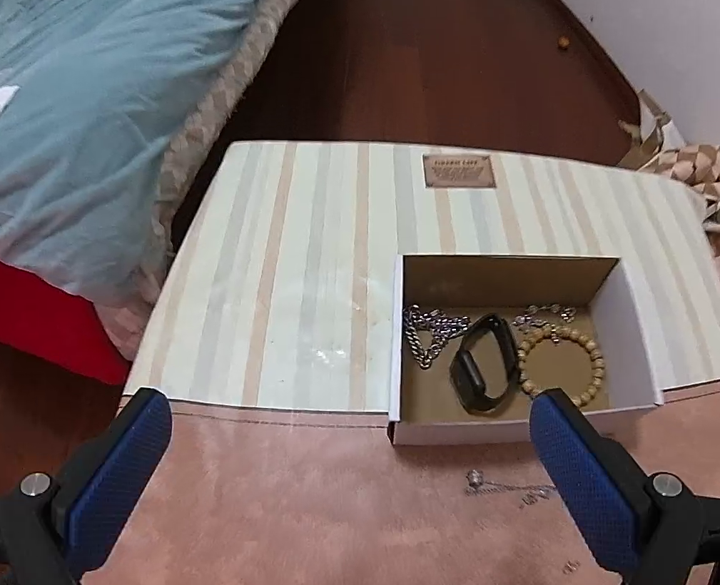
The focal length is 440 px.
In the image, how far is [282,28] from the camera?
5.215ft

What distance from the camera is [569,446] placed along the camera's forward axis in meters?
0.088

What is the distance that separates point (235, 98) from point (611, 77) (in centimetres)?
139.8

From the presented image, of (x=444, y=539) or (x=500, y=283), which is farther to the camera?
(x=500, y=283)

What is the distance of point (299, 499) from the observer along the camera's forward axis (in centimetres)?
28.6

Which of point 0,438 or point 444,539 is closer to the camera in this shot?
point 444,539

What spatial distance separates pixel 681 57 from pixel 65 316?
1.499m

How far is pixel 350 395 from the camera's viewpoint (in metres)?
0.326

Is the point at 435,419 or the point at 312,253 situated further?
the point at 312,253

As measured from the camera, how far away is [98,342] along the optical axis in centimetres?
50.7

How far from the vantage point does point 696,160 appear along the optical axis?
649mm

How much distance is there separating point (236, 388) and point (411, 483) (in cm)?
15.2

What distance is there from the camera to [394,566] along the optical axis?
0.258 metres

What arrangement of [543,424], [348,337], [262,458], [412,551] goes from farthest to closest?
[348,337], [262,458], [412,551], [543,424]

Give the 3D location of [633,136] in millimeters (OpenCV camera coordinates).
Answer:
(648, -353, 839)

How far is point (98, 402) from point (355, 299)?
0.707 metres

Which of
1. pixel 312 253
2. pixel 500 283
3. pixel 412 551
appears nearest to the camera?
pixel 412 551

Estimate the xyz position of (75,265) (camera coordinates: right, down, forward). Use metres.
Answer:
(-0.272, -0.022, 0.357)

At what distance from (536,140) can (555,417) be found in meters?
1.230

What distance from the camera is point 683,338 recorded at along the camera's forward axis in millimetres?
326

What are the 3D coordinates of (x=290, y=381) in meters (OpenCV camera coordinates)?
(-0.054, 0.070, 0.334)

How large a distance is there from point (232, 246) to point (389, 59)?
1278 millimetres

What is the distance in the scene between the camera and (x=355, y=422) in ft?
1.034
